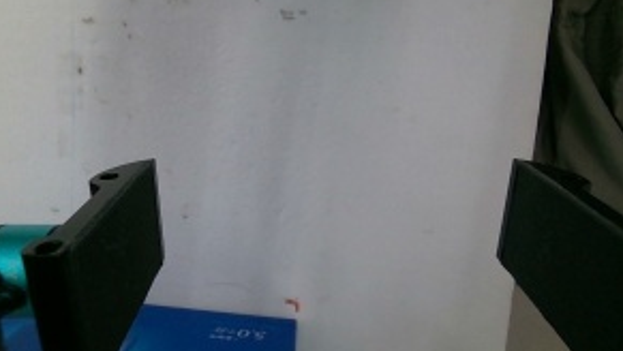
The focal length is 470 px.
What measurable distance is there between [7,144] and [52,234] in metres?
0.28

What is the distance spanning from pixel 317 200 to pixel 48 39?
20.1 cm

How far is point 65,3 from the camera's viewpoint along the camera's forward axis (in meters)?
0.28

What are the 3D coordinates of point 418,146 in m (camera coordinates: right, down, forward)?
(0.068, -0.019, 0.302)

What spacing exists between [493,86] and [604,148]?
9.4 cm

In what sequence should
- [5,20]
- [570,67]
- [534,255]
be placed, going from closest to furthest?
1. [534,255]
2. [5,20]
3. [570,67]

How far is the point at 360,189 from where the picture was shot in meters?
0.30

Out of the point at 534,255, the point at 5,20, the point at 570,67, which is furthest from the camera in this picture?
the point at 570,67

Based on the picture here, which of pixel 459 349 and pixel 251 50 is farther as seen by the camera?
pixel 459 349

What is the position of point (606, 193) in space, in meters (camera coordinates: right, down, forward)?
(0.198, 0.012, 0.319)

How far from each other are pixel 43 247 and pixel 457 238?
280mm

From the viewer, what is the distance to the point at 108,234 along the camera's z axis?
0.08 meters

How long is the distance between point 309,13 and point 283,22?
17 mm

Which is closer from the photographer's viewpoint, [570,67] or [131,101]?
[131,101]

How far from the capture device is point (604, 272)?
0.251ft

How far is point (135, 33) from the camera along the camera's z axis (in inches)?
11.36

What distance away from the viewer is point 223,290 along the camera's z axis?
12.19 inches

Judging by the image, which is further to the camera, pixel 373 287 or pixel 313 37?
pixel 373 287

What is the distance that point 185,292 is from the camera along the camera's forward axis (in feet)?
1.01

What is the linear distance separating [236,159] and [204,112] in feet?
0.12

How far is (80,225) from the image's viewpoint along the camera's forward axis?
73 mm

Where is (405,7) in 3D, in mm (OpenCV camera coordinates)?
(58, -104, 291)

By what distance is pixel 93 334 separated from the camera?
7.1cm
